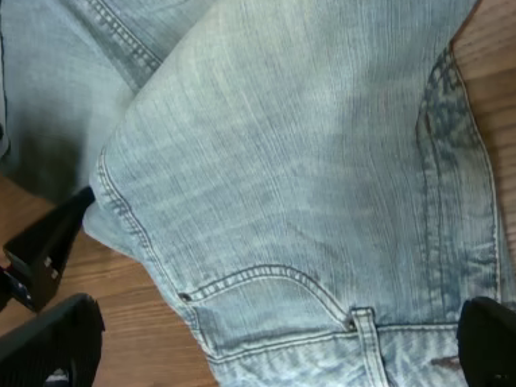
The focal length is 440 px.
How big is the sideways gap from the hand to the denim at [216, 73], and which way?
0.036 m left
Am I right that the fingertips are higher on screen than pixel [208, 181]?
no
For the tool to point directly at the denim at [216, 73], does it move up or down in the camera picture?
up
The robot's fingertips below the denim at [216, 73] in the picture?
yes
